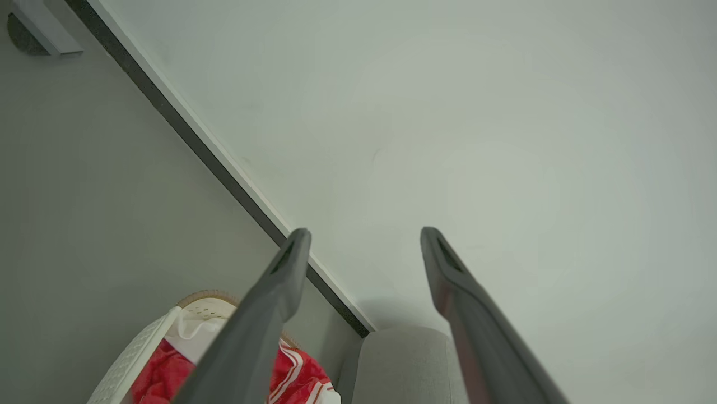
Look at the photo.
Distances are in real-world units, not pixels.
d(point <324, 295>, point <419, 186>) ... 46 cm.
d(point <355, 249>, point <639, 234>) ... 66 cm.
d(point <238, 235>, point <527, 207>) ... 67 cm.
